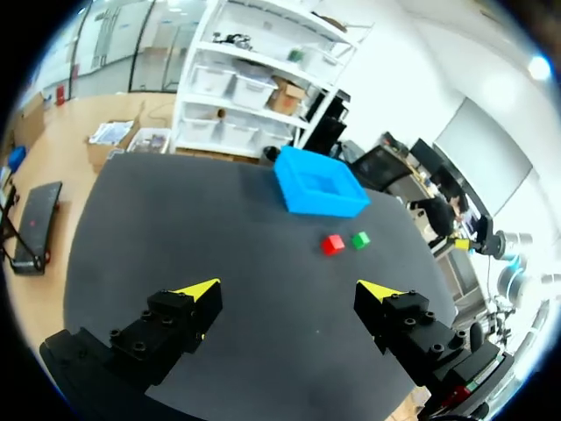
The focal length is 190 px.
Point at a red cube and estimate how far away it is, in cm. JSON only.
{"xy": [334, 245], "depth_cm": 36.1}
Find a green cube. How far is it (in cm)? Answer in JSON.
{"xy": [361, 240], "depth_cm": 42.0}
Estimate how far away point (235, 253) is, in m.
0.285
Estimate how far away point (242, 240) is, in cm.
30.6
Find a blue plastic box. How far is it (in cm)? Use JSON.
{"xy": [318, 184], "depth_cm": 53.2}
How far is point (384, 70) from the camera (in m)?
1.521
